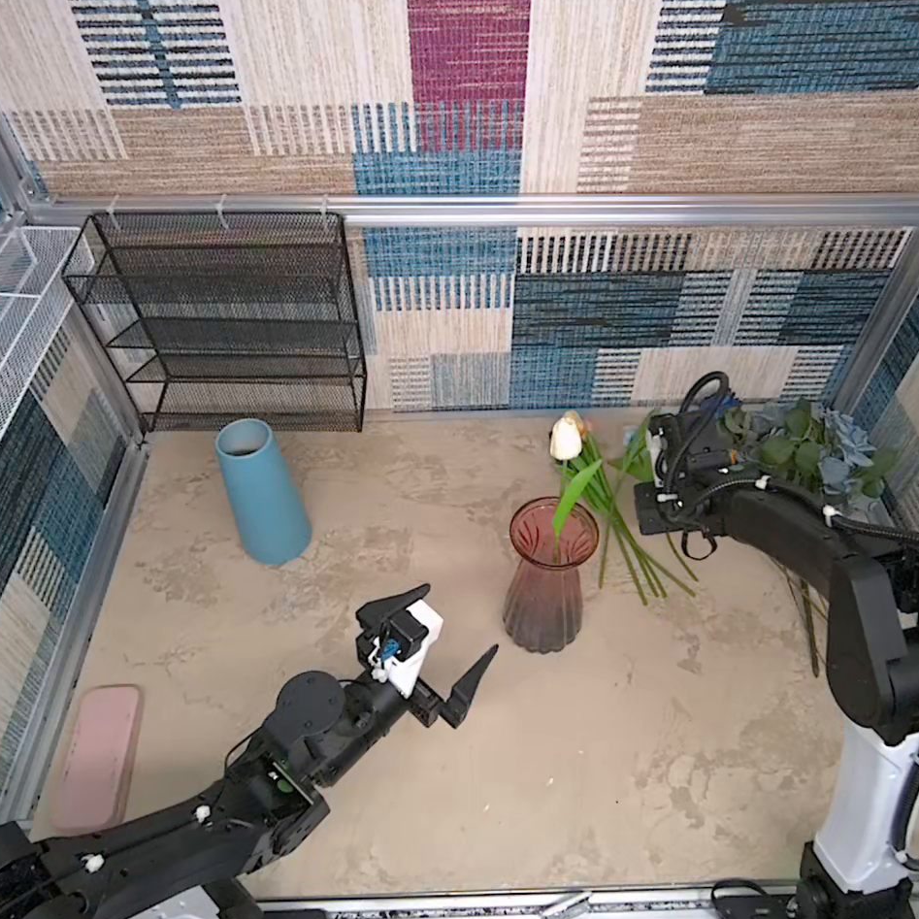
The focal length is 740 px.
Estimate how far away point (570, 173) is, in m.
0.964
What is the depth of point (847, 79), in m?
0.875
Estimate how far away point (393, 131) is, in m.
0.905
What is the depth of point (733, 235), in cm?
105.0
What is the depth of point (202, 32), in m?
0.812
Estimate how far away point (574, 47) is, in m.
0.836
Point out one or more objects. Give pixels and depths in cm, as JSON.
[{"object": "pink ribbed glass vase", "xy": [545, 615], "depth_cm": 102.2}, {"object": "teal cylindrical vase", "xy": [269, 514], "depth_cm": 97.4}, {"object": "black wire mesh shelf", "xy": [211, 318], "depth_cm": 112.4}]
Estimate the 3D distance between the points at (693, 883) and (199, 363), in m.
0.995
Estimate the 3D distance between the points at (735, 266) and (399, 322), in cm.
51.0
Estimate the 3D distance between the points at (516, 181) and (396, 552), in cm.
53.2
